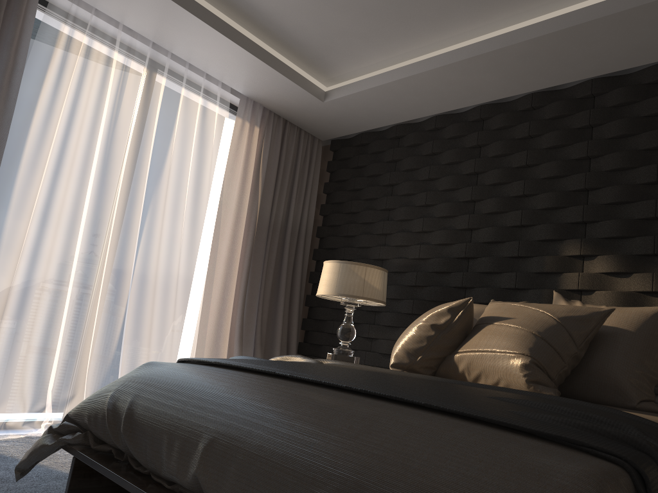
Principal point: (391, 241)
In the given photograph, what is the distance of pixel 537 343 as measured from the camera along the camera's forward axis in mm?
2204

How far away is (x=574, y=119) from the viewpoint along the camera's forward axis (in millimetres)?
3468

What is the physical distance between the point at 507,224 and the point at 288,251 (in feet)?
6.26

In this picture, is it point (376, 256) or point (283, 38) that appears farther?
point (376, 256)

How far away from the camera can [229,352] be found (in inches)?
166

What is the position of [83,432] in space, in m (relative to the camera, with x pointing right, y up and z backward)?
(-1.07, -0.67, -1.97)

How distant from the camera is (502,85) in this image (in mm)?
3672

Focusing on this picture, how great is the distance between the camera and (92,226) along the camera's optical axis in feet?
11.3

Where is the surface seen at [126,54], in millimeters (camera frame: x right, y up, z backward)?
(-1701, 1201, -3633)

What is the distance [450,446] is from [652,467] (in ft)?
1.31

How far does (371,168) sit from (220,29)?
1.59 metres

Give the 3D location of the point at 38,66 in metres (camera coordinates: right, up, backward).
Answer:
(-1.97, 0.98, -3.16)

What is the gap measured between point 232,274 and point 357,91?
1.63 meters

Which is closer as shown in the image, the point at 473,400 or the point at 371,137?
the point at 473,400

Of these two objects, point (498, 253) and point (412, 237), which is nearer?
point (498, 253)

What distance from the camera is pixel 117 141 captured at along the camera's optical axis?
3.52 metres

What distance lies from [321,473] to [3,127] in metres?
2.83

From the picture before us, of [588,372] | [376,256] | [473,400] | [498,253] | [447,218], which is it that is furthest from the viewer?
[376,256]

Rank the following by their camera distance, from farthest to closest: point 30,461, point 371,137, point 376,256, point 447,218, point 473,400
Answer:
point 371,137 > point 376,256 > point 447,218 > point 30,461 > point 473,400

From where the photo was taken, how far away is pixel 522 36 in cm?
316

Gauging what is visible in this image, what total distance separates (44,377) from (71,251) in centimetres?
72

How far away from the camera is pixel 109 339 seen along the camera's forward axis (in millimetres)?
3509

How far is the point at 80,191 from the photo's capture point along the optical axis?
131 inches
